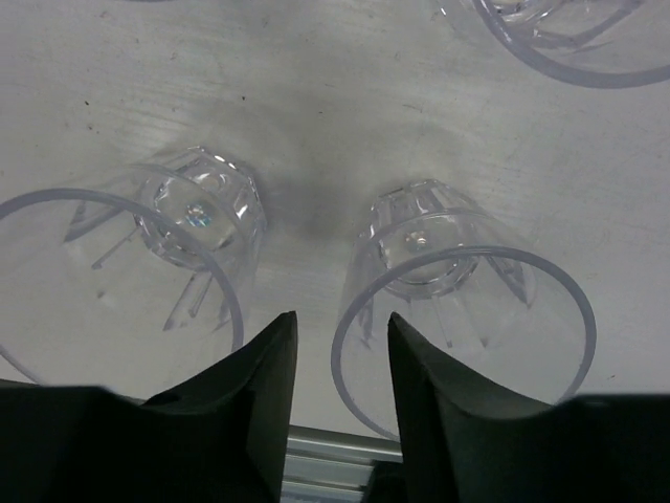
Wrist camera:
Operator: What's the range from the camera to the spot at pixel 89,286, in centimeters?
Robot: approx. 22 cm
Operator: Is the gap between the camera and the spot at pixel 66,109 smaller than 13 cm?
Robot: no
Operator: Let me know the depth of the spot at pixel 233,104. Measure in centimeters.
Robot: approx. 18 cm
